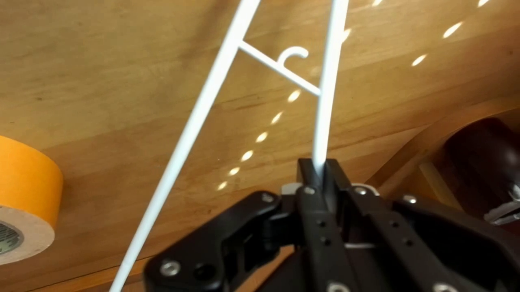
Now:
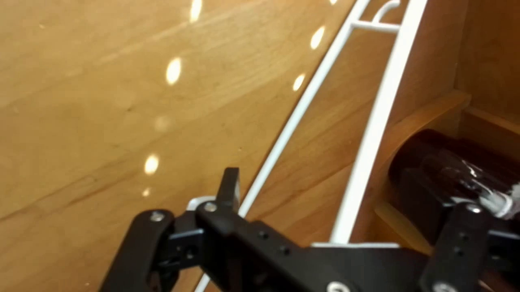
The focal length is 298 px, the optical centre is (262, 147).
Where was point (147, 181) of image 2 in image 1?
[285, 106]
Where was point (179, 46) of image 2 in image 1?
[356, 21]
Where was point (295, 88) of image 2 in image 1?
[414, 64]
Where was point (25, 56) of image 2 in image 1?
[265, 13]
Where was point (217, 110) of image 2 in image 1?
[353, 68]
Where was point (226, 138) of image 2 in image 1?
[348, 88]
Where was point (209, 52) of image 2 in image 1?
[372, 28]
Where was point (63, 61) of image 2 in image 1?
[283, 20]
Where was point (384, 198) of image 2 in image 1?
[431, 159]
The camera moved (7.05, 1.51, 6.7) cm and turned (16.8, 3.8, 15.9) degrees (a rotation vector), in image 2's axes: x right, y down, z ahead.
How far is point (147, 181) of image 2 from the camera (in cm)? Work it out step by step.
In image 1: (285, 106)
Lens distortion: small
With the camera's turn undone = (285, 106) rotated by (-16.8, -3.8, -15.9) degrees = (265, 191)
Disparity in x = 265 − 147 = 118 px
Pixels from centre = 265 − 262 = 3 px
Depth = (focal length × move right − pixels from centre × move ahead) / disparity = (298 × 7.05 − 3 × 6.7) / 118 = (2100.9 − 20.1) / 118 = 2080.8 / 118 = 17.6 cm
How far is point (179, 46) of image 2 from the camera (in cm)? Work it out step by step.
In image 1: (356, 21)
Lens distortion: small
With the camera's turn undone = (356, 21) rotated by (-16.8, -3.8, -15.9) degrees = (305, 99)
Disparity in x = 305 − 179 = 126 px
Pixels from centre = 305 − 262 = 43 px
Depth = (focal length × move right − pixels from centre × move ahead) / disparity = (298 × 7.05 − 43 × 6.7) / 126 = (2100.9 − 288.1) / 126 = 1812.8 / 126 = 14.4 cm
